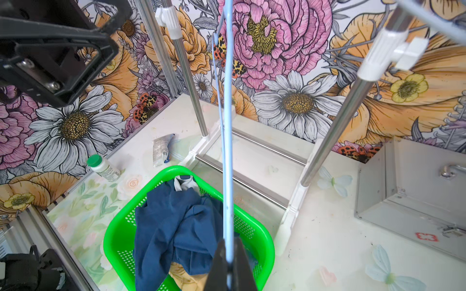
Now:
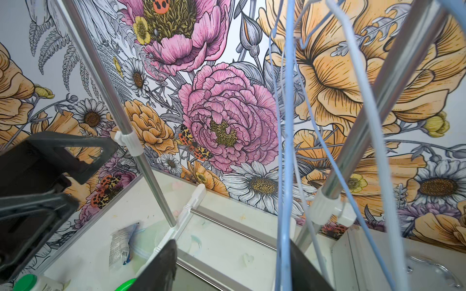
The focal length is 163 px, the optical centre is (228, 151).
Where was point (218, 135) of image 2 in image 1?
[255, 40]
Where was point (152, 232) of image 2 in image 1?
[186, 142]
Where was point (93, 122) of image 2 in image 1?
[129, 31]
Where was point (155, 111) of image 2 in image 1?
[188, 17]
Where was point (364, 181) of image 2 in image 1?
[424, 84]
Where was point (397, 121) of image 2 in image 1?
out of view
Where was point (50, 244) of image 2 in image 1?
[106, 144]
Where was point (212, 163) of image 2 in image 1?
[244, 80]
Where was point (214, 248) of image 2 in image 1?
[242, 158]
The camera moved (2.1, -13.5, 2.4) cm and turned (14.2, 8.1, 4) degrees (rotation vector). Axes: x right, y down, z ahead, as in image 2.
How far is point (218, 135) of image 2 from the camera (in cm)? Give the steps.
Same point in image 1: (255, 40)
Lens distortion: small, but non-square pixels can throw off triangulation
Depth by eye ≈ 53.6 cm
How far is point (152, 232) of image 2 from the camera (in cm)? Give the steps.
Same point in image 1: (186, 142)
Lens distortion: small, but non-square pixels can throw off triangulation
Depth by eye ≈ 60.0 cm
